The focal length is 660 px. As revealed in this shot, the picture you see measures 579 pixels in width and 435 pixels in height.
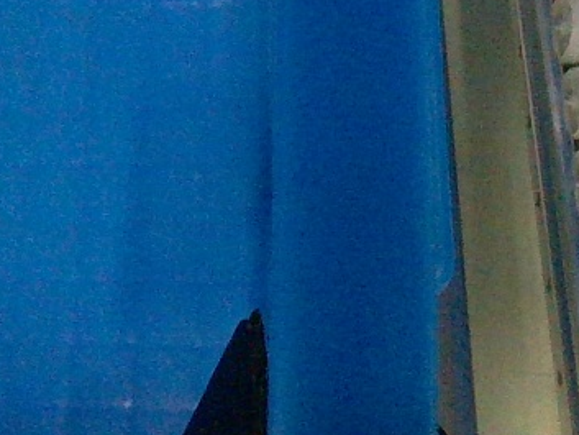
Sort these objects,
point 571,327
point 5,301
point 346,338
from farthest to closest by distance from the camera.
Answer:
point 571,327
point 5,301
point 346,338

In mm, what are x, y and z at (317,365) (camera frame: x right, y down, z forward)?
(3, 14, 64)

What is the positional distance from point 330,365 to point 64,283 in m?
0.175

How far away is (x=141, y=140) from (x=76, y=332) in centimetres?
7.1

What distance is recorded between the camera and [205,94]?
0.238 m

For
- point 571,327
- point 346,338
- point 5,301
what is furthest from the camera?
point 571,327

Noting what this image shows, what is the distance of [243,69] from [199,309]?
8.9 centimetres

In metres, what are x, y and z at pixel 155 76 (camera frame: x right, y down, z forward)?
(-0.050, -0.052, 0.238)

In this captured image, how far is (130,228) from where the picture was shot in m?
0.226

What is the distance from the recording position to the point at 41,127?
233 mm

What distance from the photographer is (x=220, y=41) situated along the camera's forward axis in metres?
0.243

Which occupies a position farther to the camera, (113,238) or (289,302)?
(113,238)

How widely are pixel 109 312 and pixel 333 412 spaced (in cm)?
16.9

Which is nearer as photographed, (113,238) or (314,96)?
(314,96)

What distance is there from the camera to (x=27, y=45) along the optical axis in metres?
0.240

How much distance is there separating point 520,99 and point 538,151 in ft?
0.077

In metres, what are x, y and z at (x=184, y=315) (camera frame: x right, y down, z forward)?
(-0.036, 0.033, 0.222)

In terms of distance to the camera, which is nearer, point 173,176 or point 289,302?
point 289,302

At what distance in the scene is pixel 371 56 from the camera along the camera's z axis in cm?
6.8

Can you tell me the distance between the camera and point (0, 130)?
23.3 centimetres

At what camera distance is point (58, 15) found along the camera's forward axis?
0.243 metres

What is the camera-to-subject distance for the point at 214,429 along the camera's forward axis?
7.4 cm
